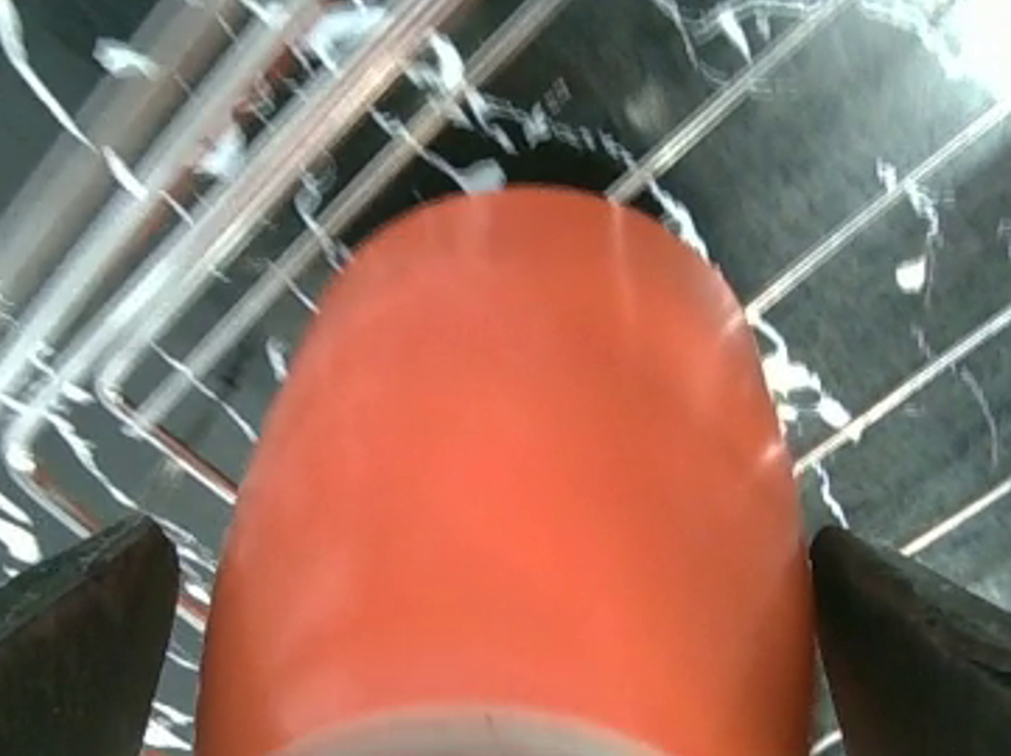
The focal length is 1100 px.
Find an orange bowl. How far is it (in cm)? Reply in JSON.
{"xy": [502, 715], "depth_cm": 9.0}
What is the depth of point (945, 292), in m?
0.208
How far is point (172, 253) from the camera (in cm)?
21.5
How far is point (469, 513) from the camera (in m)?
0.105
